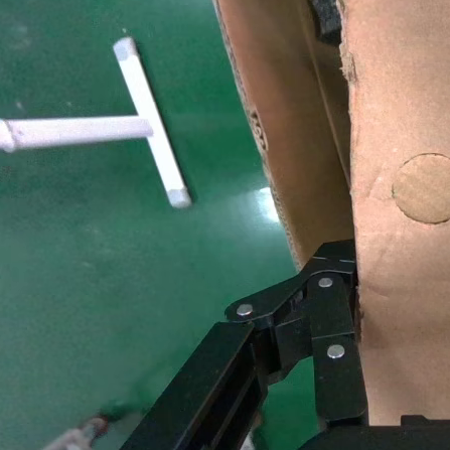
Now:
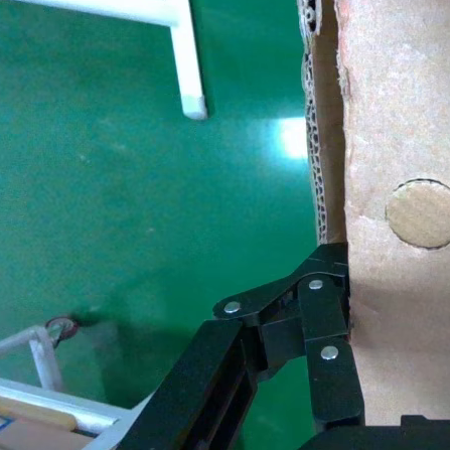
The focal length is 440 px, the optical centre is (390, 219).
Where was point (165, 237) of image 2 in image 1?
[174, 318]
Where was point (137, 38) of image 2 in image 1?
[119, 153]
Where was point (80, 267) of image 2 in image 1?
[100, 366]
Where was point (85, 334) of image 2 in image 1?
[115, 428]
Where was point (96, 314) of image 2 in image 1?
[122, 408]
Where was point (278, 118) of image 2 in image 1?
[253, 190]
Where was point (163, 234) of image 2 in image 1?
[172, 316]
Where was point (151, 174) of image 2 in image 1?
[151, 265]
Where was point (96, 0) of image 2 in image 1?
[83, 132]
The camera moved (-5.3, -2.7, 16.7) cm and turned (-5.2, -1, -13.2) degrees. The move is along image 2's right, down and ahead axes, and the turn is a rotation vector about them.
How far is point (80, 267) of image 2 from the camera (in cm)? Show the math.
Same point in image 1: (100, 366)
Lens distortion: too large to triangulate
Estimated depth ≈ 163.2 cm
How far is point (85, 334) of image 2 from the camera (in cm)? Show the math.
Same point in image 1: (115, 428)
Lens distortion: too large to triangulate
Estimated depth ≈ 175.5 cm
